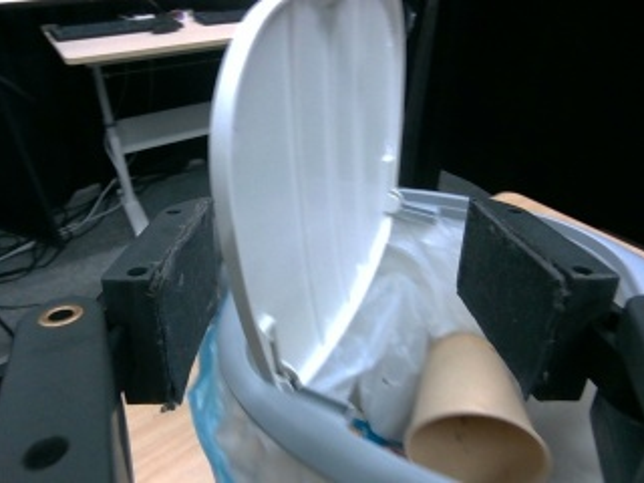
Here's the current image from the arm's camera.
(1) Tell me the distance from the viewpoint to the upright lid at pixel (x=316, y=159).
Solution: 17.6cm
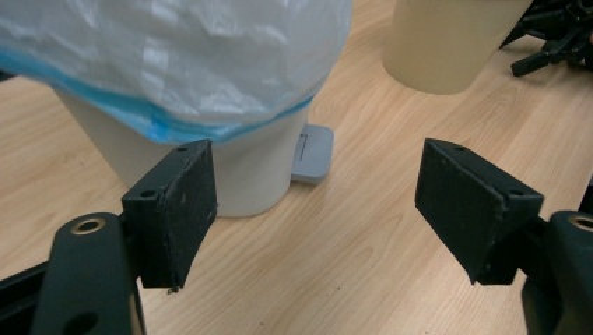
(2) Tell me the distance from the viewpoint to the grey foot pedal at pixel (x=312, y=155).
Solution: 29.5cm
